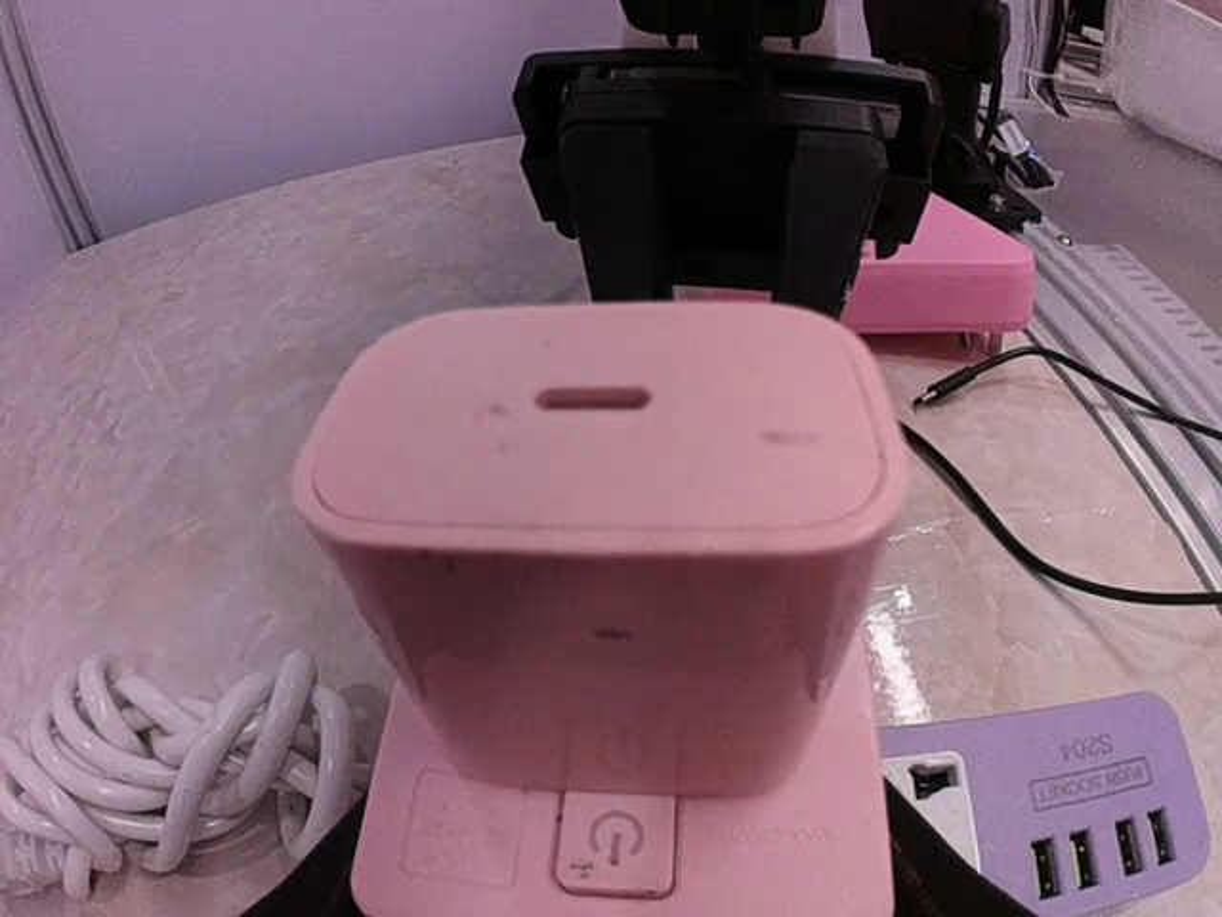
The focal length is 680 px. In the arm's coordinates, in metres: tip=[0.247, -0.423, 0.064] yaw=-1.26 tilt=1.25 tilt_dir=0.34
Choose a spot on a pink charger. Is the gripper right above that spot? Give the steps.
Pink charger: at (604, 520)
Going straight down, the gripper lands at: (621, 793)
Gap right in the image ≈ 0.005 m (measured parallel to the ground, though from here the point appears left of the landing spot)
Gap up in the image ≈ -0.001 m
Image right, in the arm's axes = (cos(yaw), sin(yaw)) = (cos(-1.26), sin(-1.26)) = (0.306, -0.952)
Image up, in the arm's axes = (-sin(yaw), cos(yaw)) = (0.952, 0.306)
Move = gap right × image right + gap up × image up = 0.005 × (0.306, -0.952) + (-0.001) × (0.952, 0.306) = (0.001, -0.005) m
Target = tip + move = (0.247, -0.423) + (0.001, -0.005) = (0.248, -0.428) m
Length of the move = √(0.001² + (-0.005)²) = 0.005 m
Lined up (within 0.02 m)? 0.005 < 0.02, so yes
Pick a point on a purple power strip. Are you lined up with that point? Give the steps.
Purple power strip: at (1089, 807)
Going straight down, the gripper lands at: (621, 793)
Gap right in the image ≈ 0.096 m
Gap up in the image ≈ -0.010 m
Image right, in the arm's axes = (cos(yaw), sin(yaw)) = (cos(-1.26), sin(-1.26)) = (0.306, -0.952)
Image up, in the arm's axes = (-sin(yaw), cos(yaw)) = (0.952, 0.306)
Move = gap right × image right + gap up × image up = 0.096 × (0.306, -0.952) + (-0.010) × (0.952, 0.306) = (0.020, -0.094) m
Target = tip + move = (0.247, -0.423) + (0.020, -0.094) = (0.267, -0.517) m
Length of the move = √(0.020² + (-0.094)²) = 0.096 m
Lined up (within 0.02 m)? 0.096 ≥ 0.02, so no
